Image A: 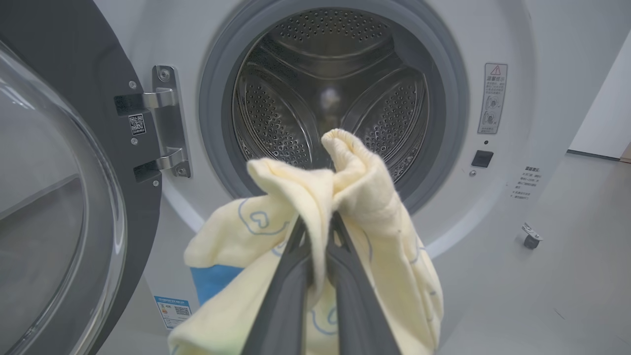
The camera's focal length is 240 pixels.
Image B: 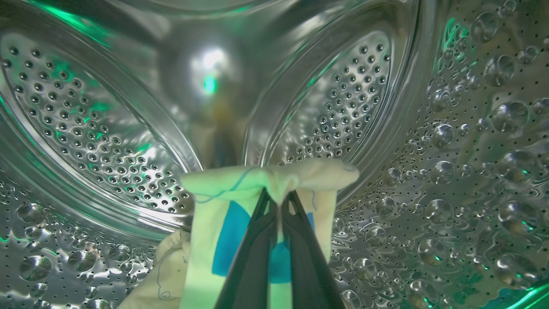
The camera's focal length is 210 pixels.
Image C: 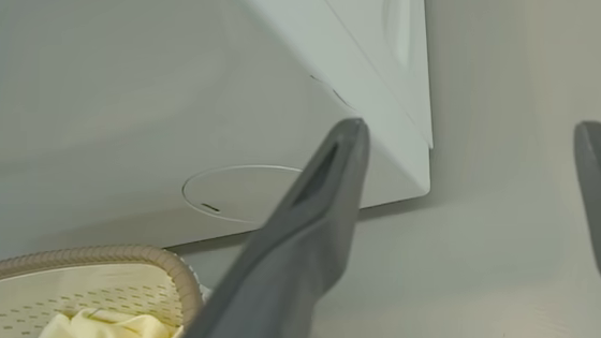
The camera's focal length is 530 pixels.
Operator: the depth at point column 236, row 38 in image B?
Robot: about 8.2 inches
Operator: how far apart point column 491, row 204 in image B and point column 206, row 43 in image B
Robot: about 11.4 inches
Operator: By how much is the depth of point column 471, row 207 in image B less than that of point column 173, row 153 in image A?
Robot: 4.9 inches
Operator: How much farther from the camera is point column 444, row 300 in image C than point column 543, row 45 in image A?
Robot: 6.6 inches
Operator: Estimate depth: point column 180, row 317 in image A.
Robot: about 17.4 inches
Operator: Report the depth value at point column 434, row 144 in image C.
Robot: about 18.4 inches
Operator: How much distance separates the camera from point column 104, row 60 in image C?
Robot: about 10.8 inches
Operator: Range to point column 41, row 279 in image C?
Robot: about 16.9 inches
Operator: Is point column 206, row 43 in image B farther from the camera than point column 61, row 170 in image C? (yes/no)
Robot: no
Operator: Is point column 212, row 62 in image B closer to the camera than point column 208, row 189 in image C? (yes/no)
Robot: yes
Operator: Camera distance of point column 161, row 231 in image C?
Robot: about 19.3 inches
